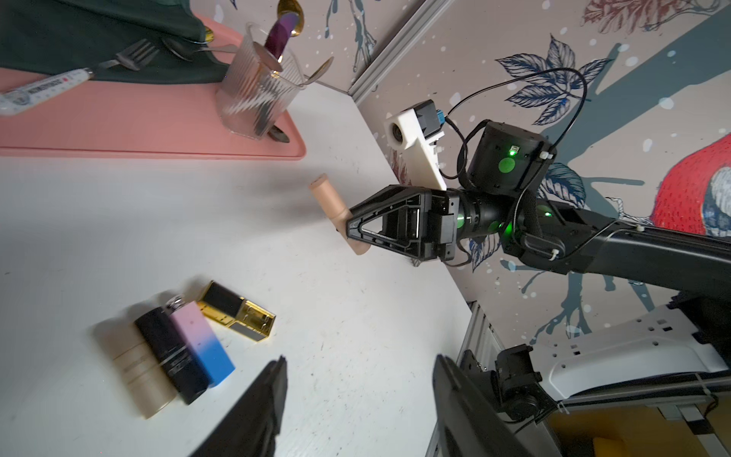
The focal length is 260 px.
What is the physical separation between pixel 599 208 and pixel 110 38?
0.918 metres

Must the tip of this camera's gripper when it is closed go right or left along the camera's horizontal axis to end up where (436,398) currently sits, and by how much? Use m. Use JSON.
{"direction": "right", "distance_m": 0.027}

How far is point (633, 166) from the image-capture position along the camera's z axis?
1.829ft

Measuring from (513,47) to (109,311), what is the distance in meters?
0.852

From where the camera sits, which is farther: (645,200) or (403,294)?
(645,200)

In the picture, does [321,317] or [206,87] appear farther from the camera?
[206,87]

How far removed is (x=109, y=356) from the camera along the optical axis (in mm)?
190

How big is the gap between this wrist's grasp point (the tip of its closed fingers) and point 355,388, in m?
0.282

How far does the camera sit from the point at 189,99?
1.133 feet

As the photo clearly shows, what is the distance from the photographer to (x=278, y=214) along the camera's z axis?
371 millimetres

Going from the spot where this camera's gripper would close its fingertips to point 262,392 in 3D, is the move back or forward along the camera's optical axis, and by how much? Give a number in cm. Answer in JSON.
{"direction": "back", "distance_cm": 2.1}

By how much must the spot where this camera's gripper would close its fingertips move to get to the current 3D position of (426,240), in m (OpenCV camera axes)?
(0.065, -0.034, 0.163)

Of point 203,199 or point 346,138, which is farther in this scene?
point 346,138

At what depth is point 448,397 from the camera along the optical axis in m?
0.081

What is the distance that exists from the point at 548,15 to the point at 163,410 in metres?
0.904

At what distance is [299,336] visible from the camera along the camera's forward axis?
310 millimetres

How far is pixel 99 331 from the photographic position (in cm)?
19.4

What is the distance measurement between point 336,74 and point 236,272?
2.216 ft

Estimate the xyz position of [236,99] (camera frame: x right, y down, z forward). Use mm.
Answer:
(-170, -157, 350)

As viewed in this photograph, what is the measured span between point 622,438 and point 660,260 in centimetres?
72.4

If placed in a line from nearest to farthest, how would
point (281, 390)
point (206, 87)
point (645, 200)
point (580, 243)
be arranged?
point (281, 390) → point (580, 243) → point (206, 87) → point (645, 200)

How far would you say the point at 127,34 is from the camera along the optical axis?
31.5cm

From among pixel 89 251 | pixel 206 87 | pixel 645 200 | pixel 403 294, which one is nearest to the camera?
pixel 89 251

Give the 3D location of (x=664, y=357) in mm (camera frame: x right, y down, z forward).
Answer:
(375, 156, 317)

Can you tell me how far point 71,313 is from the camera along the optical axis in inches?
7.38

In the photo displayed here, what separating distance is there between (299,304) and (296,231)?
0.330ft

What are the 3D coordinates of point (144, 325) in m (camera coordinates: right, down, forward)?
(-0.170, 0.075, 0.201)
